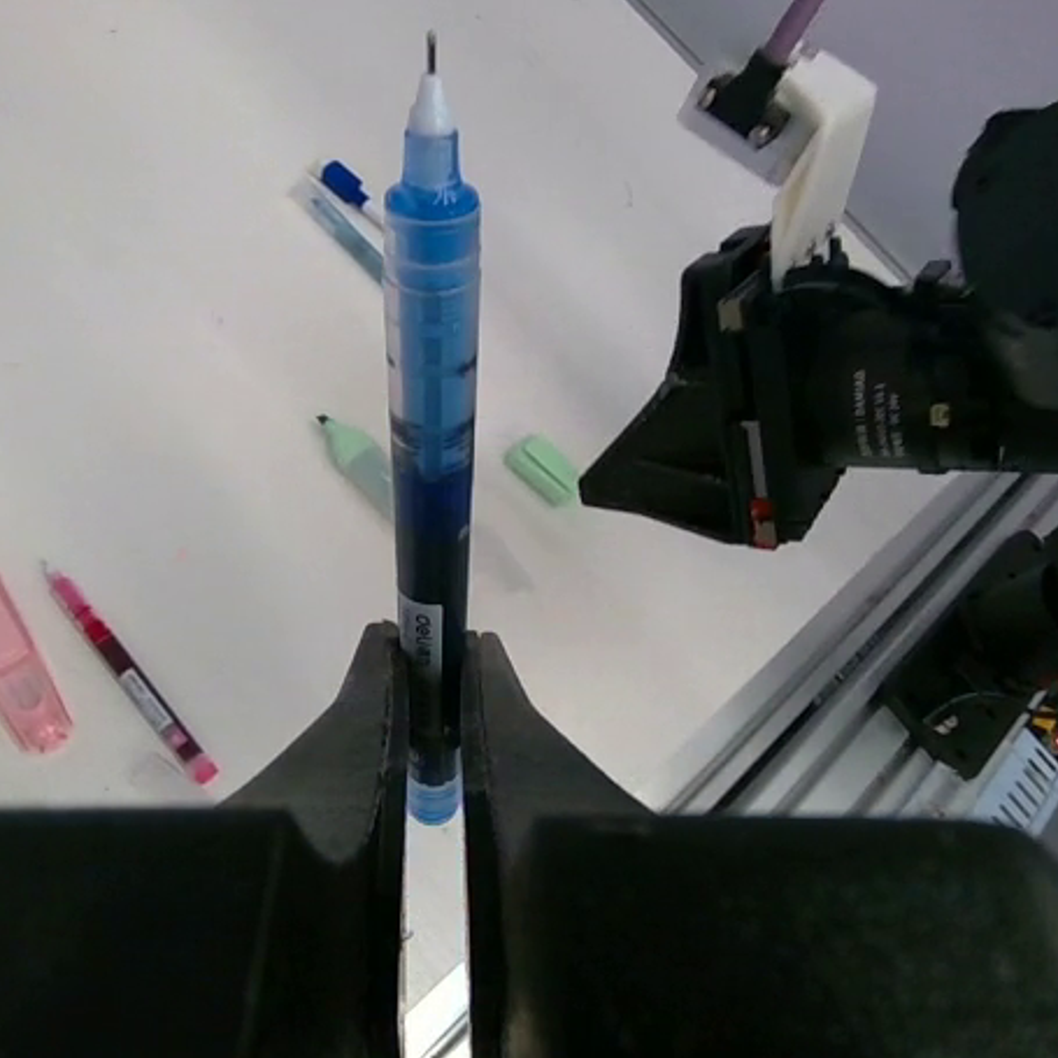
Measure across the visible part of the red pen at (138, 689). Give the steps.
Real size ≈ 12.2 cm
Endpoints: (42, 564), (208, 779)
Apparent size = √((208 - 42)² + (779 - 564)²) = 272 px
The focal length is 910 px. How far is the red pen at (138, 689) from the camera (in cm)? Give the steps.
Distance from the camera = focal length · real size / apparent size = 910 · 12.2 / 272 = 40.8 cm
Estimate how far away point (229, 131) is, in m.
0.553
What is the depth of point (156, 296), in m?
0.484
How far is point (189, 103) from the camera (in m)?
0.553
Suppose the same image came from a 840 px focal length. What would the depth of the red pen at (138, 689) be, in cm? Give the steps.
Distance from the camera = focal length · real size / apparent size = 840 · 12.2 / 272 = 37.7 cm
